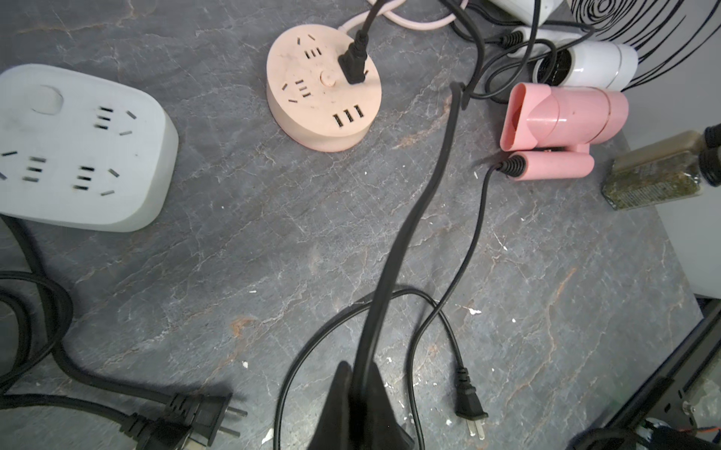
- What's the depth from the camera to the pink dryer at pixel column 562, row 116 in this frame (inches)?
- 11.4 inches.
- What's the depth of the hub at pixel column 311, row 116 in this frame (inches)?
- 8.8 inches.
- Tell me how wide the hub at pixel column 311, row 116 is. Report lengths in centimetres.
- 10.8 centimetres.
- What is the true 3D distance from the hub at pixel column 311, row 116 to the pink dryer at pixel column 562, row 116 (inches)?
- 11.2 inches.
